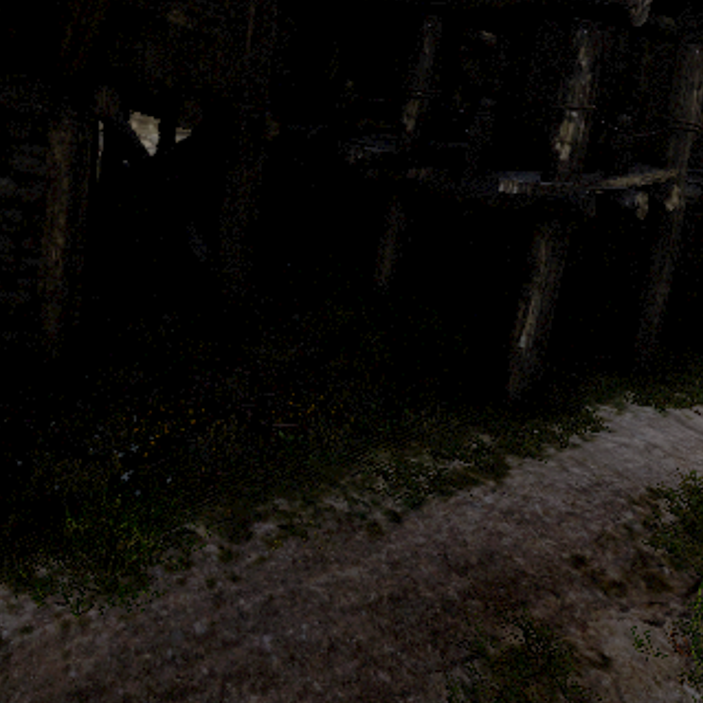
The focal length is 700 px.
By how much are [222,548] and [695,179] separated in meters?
8.93

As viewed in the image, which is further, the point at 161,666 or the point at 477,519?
the point at 477,519

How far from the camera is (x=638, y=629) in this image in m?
4.80

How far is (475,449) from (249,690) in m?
3.12

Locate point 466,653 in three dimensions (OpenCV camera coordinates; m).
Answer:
(0.73, 1.81, 4.51)

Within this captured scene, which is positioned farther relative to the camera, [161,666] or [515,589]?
[515,589]

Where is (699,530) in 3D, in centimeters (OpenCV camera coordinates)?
(296, 149, 590)

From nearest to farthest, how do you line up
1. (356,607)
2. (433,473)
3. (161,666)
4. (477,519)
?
(161,666), (356,607), (477,519), (433,473)

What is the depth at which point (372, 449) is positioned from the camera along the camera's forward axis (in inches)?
263

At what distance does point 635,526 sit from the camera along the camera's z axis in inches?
228

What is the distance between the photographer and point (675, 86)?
8436 mm

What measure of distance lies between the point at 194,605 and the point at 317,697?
0.97 metres

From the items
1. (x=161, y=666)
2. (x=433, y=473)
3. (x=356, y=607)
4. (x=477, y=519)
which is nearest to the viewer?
(x=161, y=666)

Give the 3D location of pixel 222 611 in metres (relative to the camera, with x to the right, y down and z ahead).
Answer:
(-0.74, 1.53, 4.59)

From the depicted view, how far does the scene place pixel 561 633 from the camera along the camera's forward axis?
15.5 ft

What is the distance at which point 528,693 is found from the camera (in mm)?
4298

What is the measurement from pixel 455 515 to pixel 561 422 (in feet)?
6.85

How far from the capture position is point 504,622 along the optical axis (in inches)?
188

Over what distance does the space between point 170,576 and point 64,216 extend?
12.5ft

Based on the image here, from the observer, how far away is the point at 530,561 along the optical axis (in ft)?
17.4

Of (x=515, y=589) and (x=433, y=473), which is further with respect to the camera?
(x=433, y=473)

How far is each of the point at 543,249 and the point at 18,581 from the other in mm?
5577

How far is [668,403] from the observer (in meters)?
8.17
